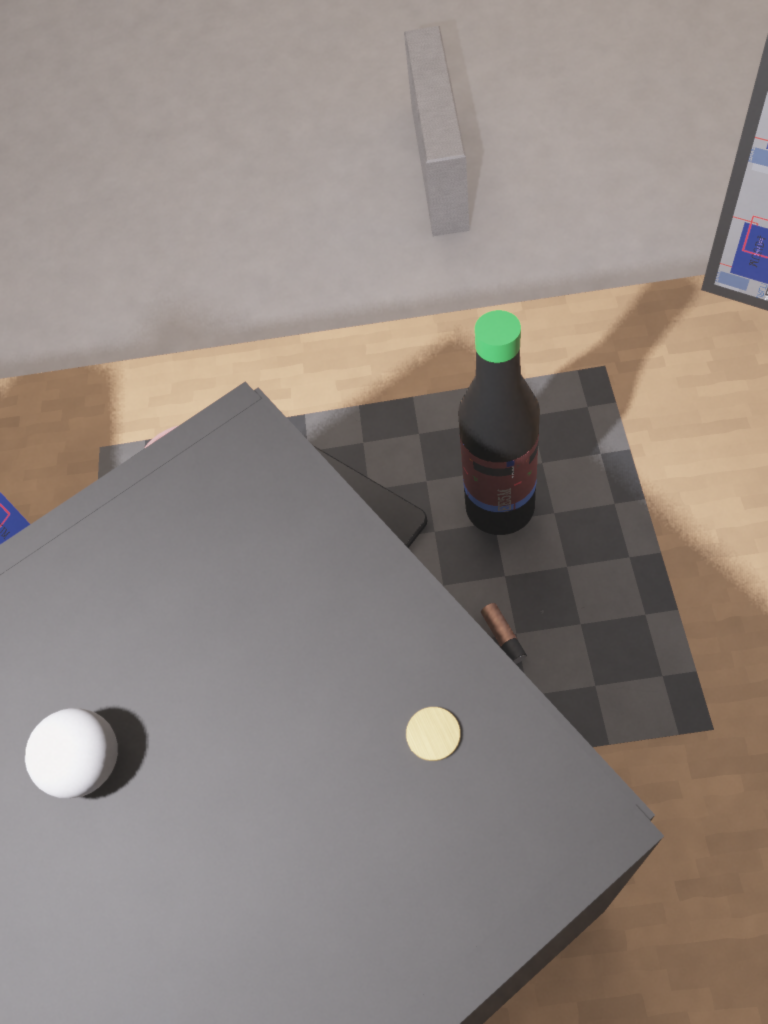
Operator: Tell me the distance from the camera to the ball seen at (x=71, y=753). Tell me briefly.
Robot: Close to 40.1 centimetres.
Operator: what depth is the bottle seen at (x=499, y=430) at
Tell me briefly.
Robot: Depth: 65.5 centimetres.
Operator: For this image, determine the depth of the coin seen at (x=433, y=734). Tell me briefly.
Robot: Close to 42.2 centimetres.
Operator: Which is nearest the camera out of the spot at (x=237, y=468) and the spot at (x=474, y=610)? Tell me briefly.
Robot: The spot at (x=237, y=468).
